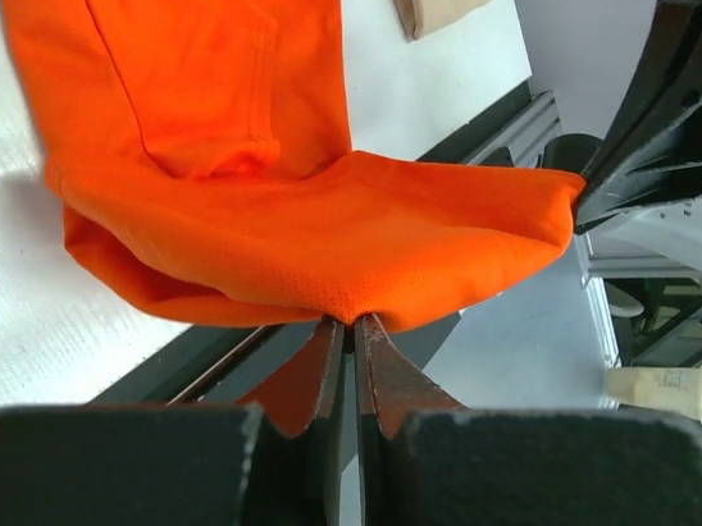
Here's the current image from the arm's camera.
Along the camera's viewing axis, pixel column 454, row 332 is 0.52 meters out.
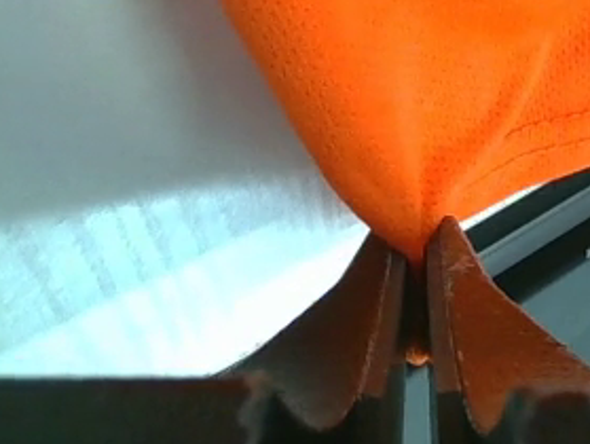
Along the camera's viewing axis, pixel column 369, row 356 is 0.08 meters out.
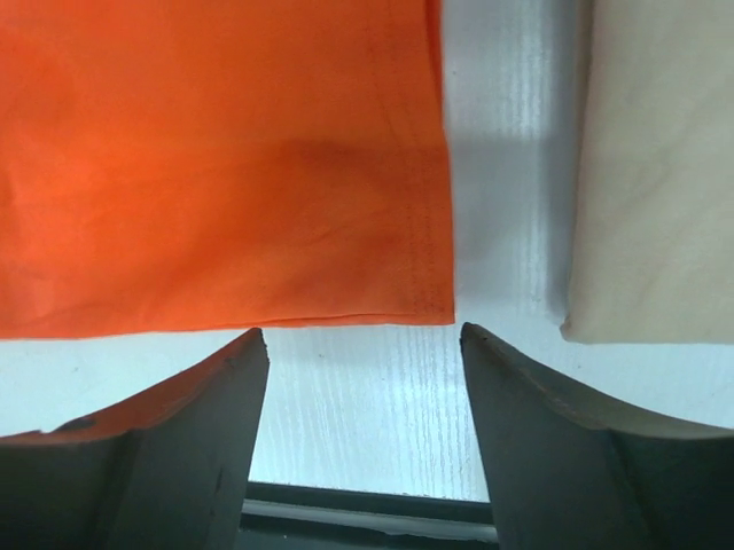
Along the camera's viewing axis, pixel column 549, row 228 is 0.16 meters out.
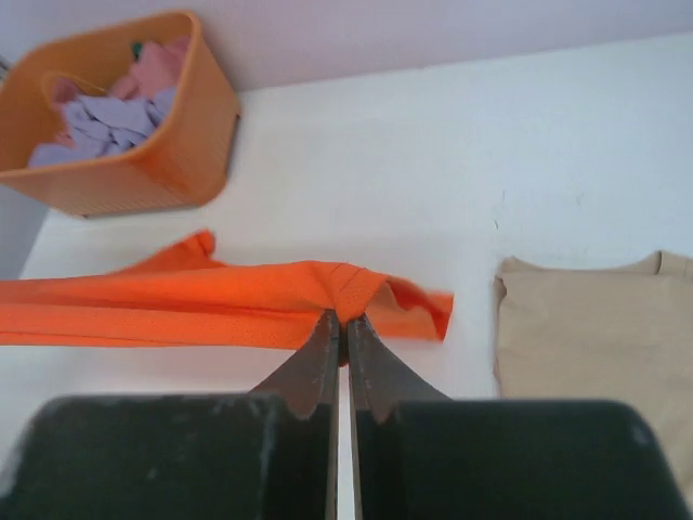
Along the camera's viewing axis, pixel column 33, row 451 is 0.03 meters out.
